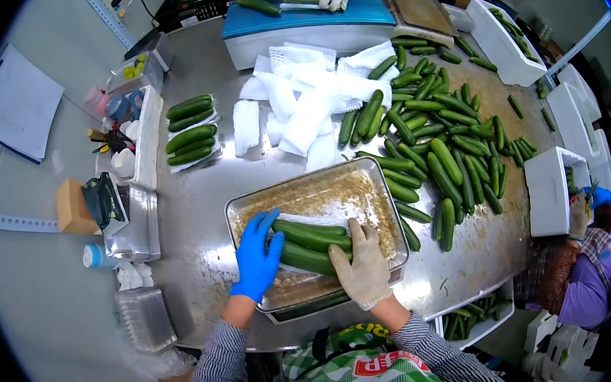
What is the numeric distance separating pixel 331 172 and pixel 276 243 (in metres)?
0.19

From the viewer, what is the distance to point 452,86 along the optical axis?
64.0 cm

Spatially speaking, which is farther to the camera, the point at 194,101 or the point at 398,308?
the point at 194,101

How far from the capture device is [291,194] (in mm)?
452

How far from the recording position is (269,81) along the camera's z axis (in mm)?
569

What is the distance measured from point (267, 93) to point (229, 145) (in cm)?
18.1

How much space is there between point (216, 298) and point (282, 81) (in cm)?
60.8

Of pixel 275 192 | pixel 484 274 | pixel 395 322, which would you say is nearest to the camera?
pixel 395 322

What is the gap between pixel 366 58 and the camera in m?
0.57

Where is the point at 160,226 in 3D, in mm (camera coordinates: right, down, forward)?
(-429, 106, 562)

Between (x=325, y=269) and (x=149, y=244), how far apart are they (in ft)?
1.49

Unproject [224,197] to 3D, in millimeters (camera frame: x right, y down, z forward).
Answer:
(-211, 18, 563)

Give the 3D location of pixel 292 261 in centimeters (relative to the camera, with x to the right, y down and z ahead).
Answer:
(-2.4, 12.3, 38.1)

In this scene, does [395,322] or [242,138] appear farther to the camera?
[242,138]

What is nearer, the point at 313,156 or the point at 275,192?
the point at 275,192

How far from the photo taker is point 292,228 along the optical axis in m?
0.37

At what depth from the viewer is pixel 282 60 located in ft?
1.89

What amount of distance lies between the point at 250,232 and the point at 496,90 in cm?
110.1

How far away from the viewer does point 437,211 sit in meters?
0.54

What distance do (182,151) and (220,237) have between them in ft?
0.87

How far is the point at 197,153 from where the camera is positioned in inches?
21.25

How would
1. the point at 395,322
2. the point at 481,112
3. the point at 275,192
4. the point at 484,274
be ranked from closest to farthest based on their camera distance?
the point at 395,322 → the point at 275,192 → the point at 484,274 → the point at 481,112

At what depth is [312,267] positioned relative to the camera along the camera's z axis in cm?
38.3
